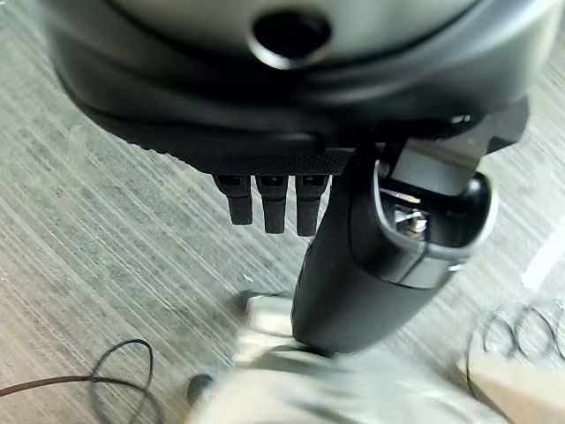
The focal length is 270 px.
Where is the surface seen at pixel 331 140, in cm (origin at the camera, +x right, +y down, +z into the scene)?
(0.8, -1.9, 6.2)

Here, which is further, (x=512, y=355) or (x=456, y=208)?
(x=512, y=355)

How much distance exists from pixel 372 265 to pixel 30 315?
72.2 cm

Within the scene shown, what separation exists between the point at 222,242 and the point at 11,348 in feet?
1.476

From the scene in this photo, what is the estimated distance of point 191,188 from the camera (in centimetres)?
59.0

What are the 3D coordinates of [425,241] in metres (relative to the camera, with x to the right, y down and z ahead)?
(0.032, 0.005, 0.066)

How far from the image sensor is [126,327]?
0.547 metres

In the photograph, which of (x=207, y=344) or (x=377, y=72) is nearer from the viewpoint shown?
(x=377, y=72)

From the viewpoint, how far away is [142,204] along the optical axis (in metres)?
0.572

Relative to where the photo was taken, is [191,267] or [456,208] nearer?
[456,208]

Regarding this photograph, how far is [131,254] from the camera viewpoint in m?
0.560

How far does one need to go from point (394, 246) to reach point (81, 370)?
2.305 ft

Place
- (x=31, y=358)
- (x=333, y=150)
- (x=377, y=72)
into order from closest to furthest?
(x=377, y=72) < (x=333, y=150) < (x=31, y=358)

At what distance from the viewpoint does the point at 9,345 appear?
51.0 cm

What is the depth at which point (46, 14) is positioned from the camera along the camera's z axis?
0.043 meters

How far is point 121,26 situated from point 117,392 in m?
0.694

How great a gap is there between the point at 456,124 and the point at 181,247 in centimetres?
59.4

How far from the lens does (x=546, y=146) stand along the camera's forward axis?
65.5 cm

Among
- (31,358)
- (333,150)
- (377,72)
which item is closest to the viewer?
(377,72)

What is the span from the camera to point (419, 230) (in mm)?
67

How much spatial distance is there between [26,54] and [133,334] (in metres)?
0.659

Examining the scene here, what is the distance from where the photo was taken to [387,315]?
11.2 centimetres

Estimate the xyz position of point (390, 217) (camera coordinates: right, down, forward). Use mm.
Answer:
(25, -1, 70)
